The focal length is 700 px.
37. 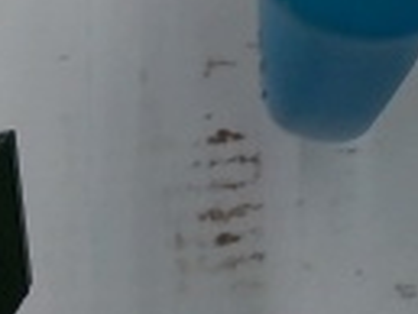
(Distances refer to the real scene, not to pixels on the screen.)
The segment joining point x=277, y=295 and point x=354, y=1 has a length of 205 millimetres.
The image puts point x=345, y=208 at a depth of 300 millimetres.
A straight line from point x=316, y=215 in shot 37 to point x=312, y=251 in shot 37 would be 15 millimetres long.
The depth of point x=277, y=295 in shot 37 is 301 millimetres.
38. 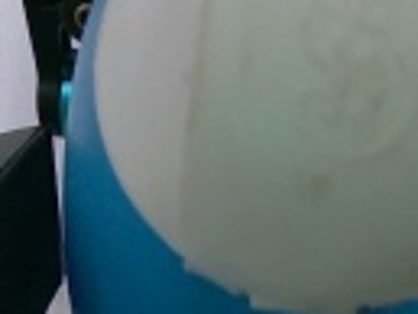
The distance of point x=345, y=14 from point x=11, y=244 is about 53 millimetres.
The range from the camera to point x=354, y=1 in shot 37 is 115 millimetres.
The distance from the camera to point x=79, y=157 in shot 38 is 86 millimetres.
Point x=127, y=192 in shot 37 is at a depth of 316 millimetres.
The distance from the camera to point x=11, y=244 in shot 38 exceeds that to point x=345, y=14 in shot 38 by 30 millimetres.
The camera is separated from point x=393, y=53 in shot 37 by 128 millimetres.
